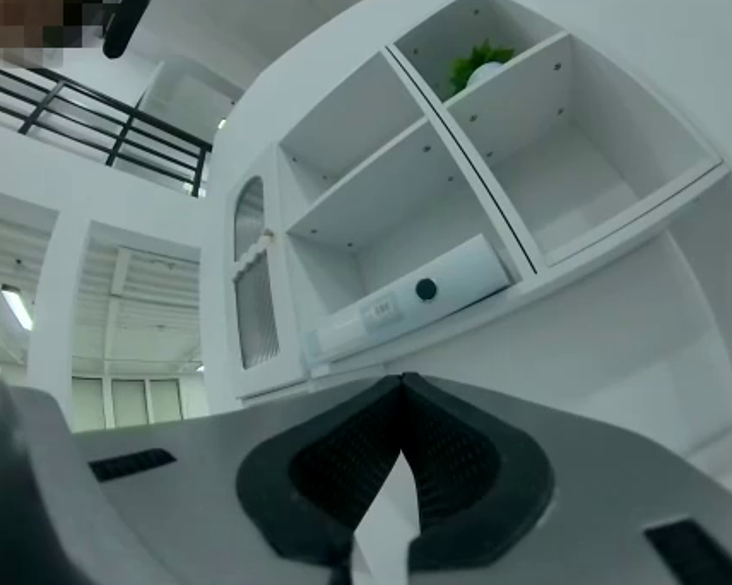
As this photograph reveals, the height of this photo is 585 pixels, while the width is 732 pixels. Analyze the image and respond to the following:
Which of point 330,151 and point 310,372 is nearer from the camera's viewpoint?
point 310,372

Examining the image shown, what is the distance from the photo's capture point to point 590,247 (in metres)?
0.22

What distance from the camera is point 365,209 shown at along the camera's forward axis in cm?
56.6

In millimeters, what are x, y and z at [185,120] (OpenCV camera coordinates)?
(-3515, -3034, 3772)

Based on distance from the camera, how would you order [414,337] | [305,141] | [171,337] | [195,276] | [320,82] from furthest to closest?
[171,337] → [195,276] → [320,82] → [305,141] → [414,337]

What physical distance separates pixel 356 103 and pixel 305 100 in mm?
760

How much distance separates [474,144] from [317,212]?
36.2 centimetres

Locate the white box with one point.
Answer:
[409, 296]

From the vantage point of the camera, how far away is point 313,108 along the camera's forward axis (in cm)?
59.2

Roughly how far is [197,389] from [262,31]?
6.78m

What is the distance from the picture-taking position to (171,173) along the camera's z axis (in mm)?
1902

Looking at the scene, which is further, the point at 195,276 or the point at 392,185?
the point at 195,276

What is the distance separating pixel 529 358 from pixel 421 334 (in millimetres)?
284

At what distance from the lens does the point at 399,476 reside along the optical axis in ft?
1.72

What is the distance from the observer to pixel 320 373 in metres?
0.46

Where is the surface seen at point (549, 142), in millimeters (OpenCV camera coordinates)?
(411, -329, 431)

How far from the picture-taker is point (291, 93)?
123.8 centimetres

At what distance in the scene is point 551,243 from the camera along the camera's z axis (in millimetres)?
433
